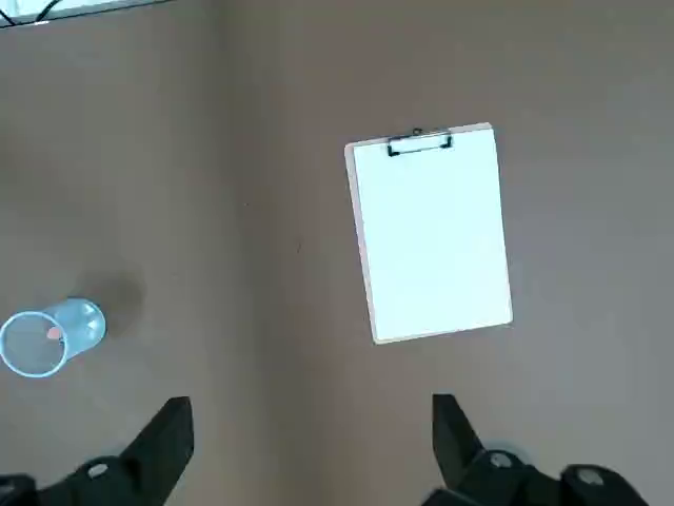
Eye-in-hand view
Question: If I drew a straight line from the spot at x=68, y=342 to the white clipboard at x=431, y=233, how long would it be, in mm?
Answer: 524 millimetres

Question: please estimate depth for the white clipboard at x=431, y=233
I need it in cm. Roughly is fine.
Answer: 62 centimetres

